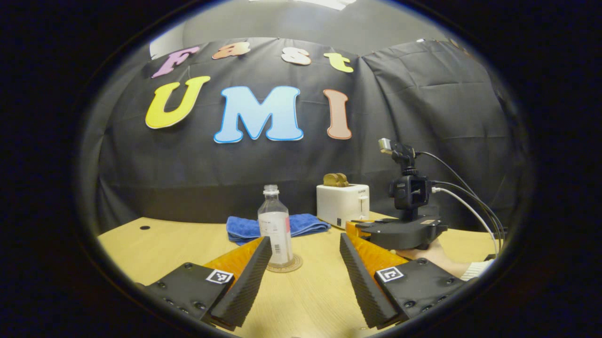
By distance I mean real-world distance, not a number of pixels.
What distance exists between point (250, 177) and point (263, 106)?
351 mm

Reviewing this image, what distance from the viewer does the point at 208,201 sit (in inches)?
20.96

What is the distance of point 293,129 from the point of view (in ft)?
2.001

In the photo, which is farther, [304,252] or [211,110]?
[211,110]

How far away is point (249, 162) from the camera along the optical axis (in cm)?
57.1

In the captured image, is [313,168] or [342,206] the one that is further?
[313,168]

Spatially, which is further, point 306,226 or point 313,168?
point 313,168

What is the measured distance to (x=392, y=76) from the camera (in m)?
0.667

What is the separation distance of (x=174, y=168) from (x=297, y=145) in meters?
0.583

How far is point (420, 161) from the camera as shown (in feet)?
1.817

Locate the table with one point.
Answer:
(164,239)

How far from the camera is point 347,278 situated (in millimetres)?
216

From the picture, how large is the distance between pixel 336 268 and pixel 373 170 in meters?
0.624

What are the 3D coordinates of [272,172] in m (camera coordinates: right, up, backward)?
(-0.112, 0.003, -0.591)

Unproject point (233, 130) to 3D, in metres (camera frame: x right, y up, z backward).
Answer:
(-0.279, 0.200, -0.555)

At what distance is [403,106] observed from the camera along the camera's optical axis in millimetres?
683

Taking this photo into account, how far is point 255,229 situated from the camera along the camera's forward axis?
0.415 m

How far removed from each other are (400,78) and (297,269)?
1199 millimetres
